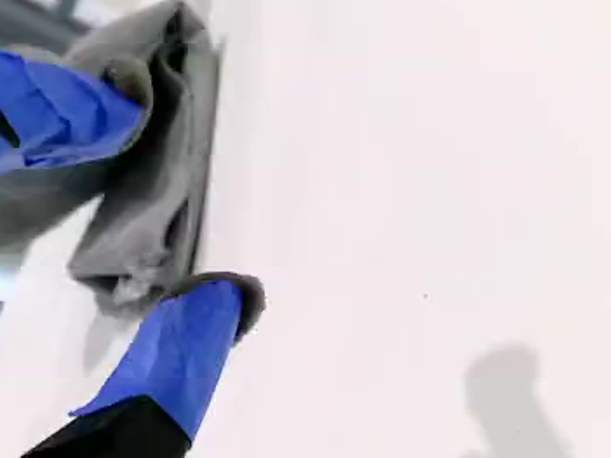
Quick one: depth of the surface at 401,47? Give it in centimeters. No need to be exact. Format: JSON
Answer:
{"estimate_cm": 26}
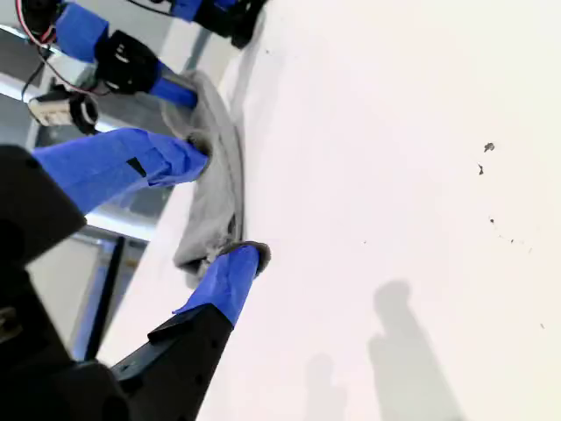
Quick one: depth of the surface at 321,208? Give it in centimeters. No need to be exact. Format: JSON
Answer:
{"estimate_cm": 25}
